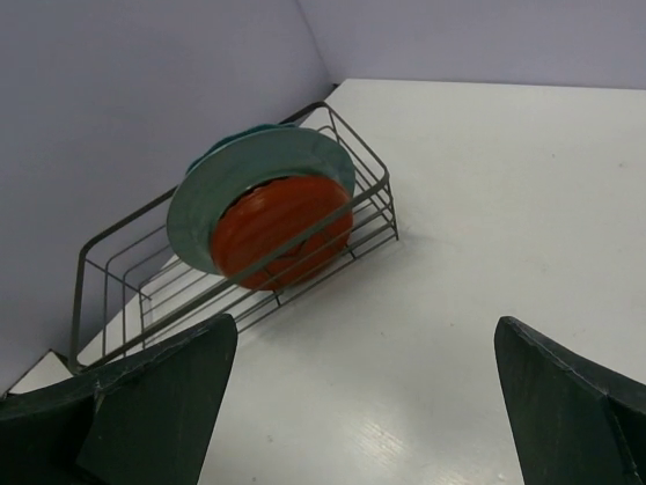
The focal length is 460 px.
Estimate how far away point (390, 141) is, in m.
0.721
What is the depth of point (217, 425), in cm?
50.2
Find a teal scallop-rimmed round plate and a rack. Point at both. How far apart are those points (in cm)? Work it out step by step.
Teal scallop-rimmed round plate: at (261, 155), depth ≈ 43.9 cm
Rack: at (160, 295), depth ≈ 69.0 cm
Gap in the image plane ≈ 26.7 cm
Depth gap = 69.0 - 43.9 = 25.1 cm
Straight-line distance = √(gap in the image plane² + depth gap²) = √(26.7² + 25.1²) = 36.6 cm
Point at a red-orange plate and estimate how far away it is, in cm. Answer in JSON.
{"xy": [281, 208], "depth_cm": 45.9}
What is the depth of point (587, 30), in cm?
57.8
